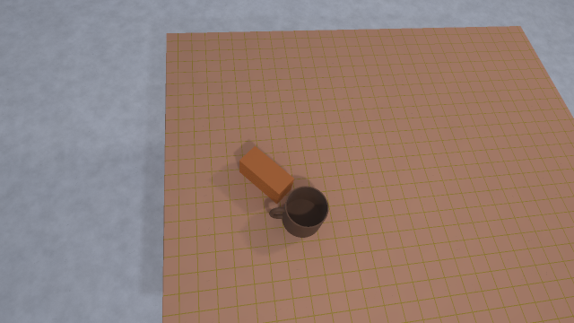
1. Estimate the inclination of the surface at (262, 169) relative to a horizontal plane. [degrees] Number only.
0
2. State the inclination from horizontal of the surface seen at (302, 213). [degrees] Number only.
0
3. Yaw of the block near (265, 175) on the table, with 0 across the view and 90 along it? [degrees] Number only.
41
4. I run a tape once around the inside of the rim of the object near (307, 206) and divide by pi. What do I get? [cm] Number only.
8.4
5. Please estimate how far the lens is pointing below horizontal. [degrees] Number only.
63
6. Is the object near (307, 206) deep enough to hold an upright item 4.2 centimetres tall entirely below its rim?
yes
